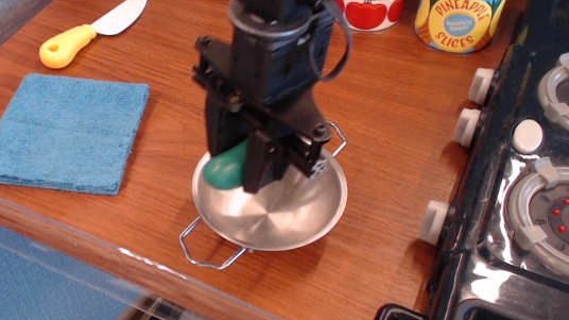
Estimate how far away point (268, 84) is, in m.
0.33
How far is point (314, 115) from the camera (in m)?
0.33
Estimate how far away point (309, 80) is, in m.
0.35
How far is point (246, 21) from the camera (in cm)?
30.2
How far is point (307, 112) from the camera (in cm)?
32.8
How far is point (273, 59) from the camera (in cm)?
31.5
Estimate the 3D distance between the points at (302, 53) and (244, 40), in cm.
3.1
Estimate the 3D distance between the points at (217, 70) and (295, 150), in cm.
7.6
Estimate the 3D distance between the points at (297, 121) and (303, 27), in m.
0.05
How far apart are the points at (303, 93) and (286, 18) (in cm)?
5.1
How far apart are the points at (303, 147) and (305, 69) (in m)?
0.04
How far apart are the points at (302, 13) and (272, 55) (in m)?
0.03
